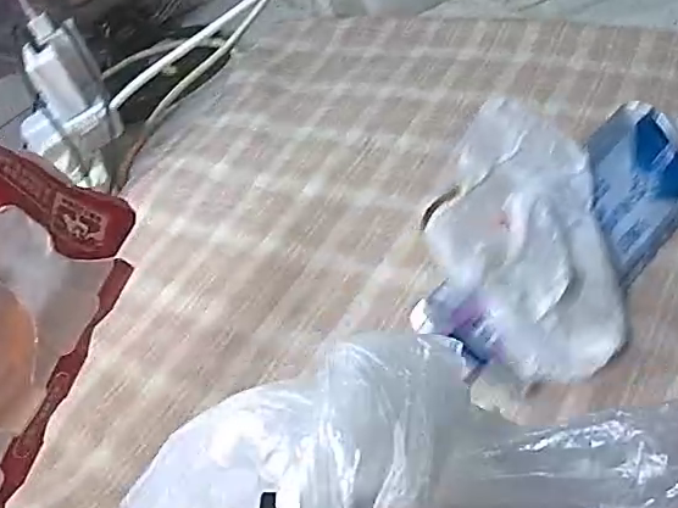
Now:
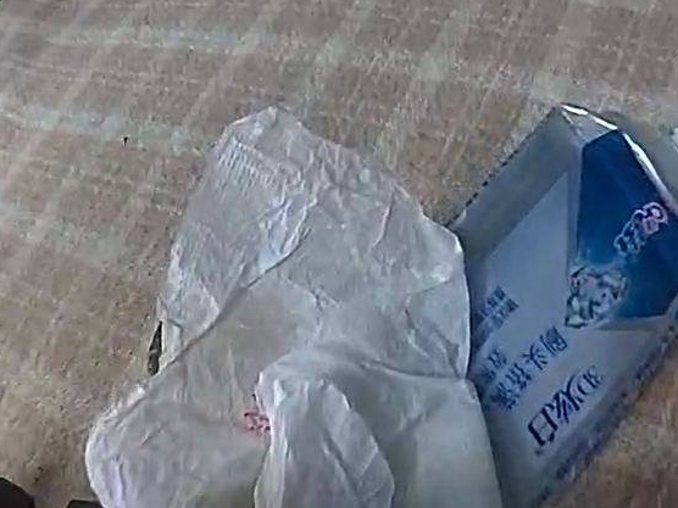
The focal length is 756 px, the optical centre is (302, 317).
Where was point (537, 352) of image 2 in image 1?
[620, 210]
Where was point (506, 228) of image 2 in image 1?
[604, 154]
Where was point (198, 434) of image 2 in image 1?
[477, 225]
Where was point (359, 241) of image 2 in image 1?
[543, 152]
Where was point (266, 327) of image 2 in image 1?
[505, 183]
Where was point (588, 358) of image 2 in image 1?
[643, 215]
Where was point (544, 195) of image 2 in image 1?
[620, 141]
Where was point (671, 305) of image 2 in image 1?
out of view
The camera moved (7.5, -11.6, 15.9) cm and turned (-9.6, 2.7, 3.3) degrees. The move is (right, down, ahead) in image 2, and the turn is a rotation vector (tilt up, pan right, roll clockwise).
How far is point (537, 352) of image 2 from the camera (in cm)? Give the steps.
Match in image 1: (620, 210)
Lens distortion: too large to triangulate
Estimated depth ≈ 15.3 cm
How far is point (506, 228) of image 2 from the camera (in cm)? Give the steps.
Match in image 1: (604, 154)
Lens distortion: too large to triangulate
Estimated depth ≈ 15.1 cm
